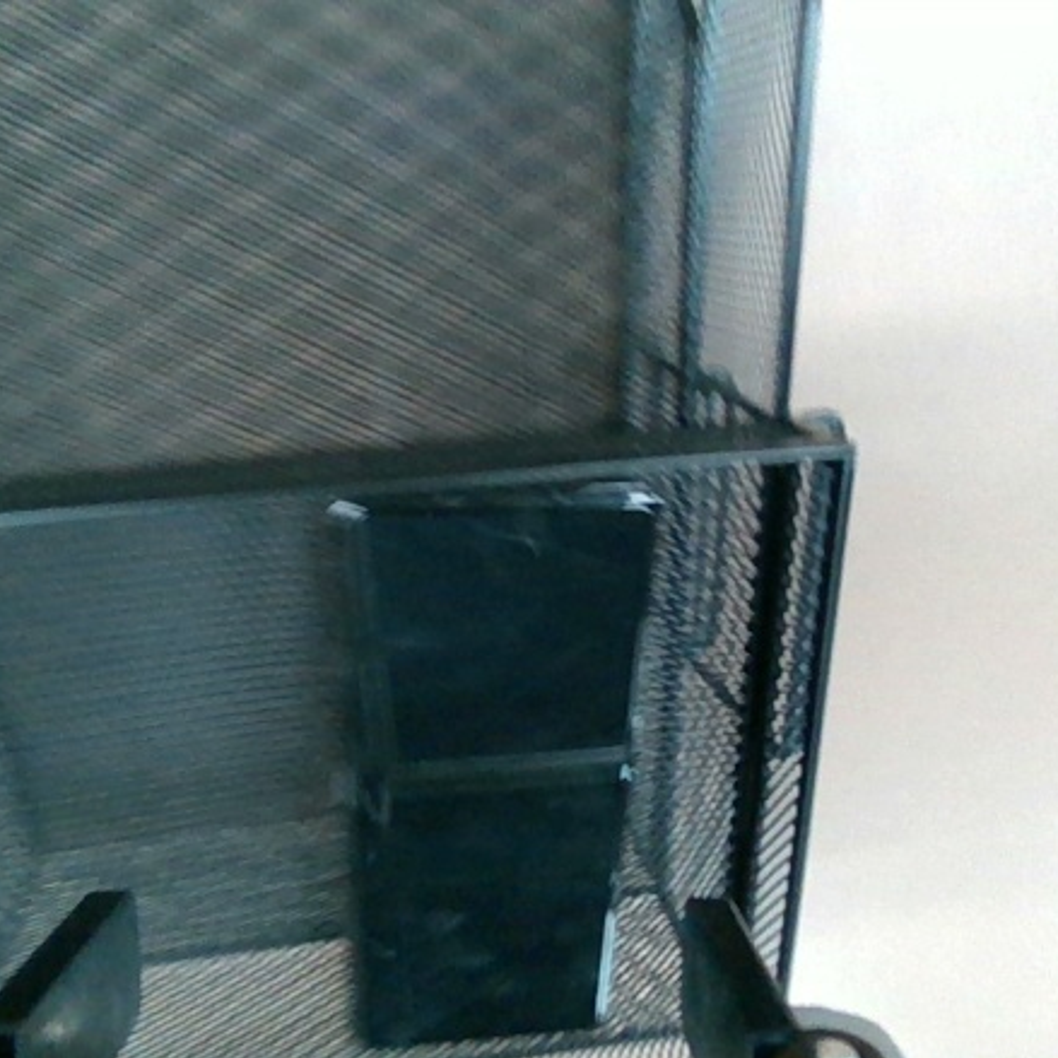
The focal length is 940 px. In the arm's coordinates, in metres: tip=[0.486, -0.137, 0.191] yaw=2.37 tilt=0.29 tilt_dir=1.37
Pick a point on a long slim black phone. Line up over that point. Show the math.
Long slim black phone: pixel (488, 772)
Going straight down, the gripper lands at: (392, 753)
Offset right in the image ≈ 0.023 m
Offset up in the image ≈ -0.007 m
Image right, in the arm's axes = (cos(yaw), sin(yaw)) = (cos(2.37), sin(2.37)) = (-0.717, 0.697)
Image up, in the arm's axes = (-sin(yaw), cos(yaw)) = (-0.697, -0.717)
Move = offset right × image right + offset up × image up = 0.023 × (-0.717, 0.697) + (-0.007) × (-0.697, -0.717) = (-0.012, 0.021) m
Goal = tip + move = (0.486, -0.137) + (-0.012, 0.021) = (0.474, -0.116) m
Length of the move = √((-0.012)² + 0.021²) = 0.024 m
Lined up before the move (within 0.02 m)? 0.024 ≥ 0.02, so no
